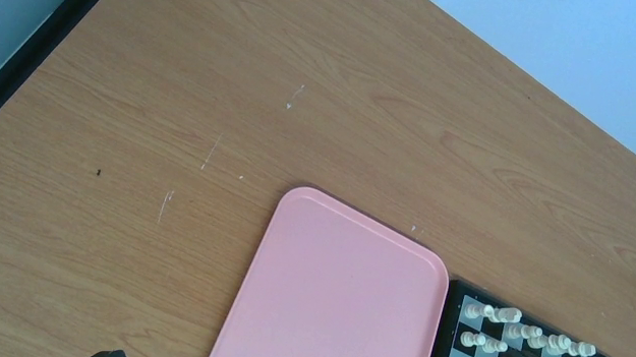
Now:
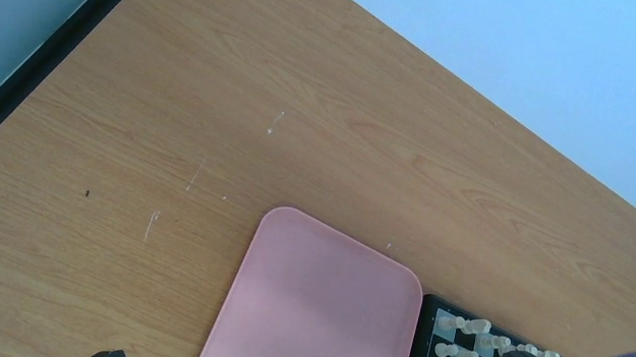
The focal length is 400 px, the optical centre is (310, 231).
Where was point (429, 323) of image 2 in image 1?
[455, 311]
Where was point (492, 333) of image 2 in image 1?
[522, 322]
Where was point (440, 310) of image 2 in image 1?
[466, 297]
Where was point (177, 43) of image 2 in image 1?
[191, 11]
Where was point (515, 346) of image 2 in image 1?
[547, 336]
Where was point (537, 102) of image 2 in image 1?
[579, 73]
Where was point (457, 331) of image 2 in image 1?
[484, 319]
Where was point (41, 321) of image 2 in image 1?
[53, 305]
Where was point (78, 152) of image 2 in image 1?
[89, 128]
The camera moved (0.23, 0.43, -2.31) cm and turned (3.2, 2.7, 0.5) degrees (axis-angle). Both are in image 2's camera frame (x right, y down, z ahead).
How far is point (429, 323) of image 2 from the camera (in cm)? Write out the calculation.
Same point in image 1: (455, 311)
Lens distortion: small
Corrected for the turn = (455, 311) rotated by (-3.2, -2.7, -0.5) degrees = (436, 332)
Disparity in y = 332 - 323 = 9 px, too small to triangulate
Estimated depth ~ 48.1 cm
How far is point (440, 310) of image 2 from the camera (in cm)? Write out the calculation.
Same point in image 1: (466, 297)
Lens distortion: small
Corrected for the turn = (466, 297) rotated by (-3.2, -2.7, -0.5) degrees = (447, 318)
Disparity in y = 318 - 310 = 8 px, too small to triangulate
Estimated depth ~ 49.1 cm
